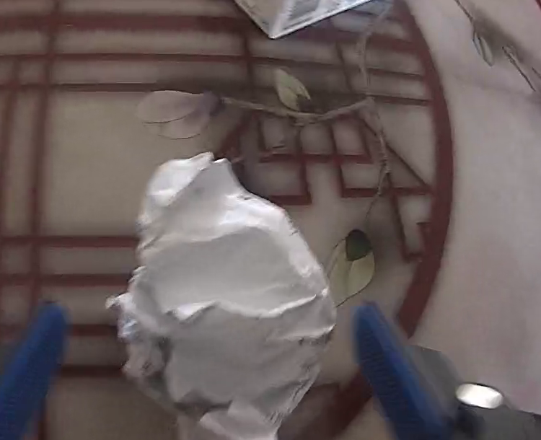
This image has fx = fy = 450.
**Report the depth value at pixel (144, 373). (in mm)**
about 112 mm

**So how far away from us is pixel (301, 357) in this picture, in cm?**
about 11.4 cm

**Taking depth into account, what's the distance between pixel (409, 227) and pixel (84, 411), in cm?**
about 14.9 cm

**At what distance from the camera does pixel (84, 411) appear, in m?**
about 0.129 m

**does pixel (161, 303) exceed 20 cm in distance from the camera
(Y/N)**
N

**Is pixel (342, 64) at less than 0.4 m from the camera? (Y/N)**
Y

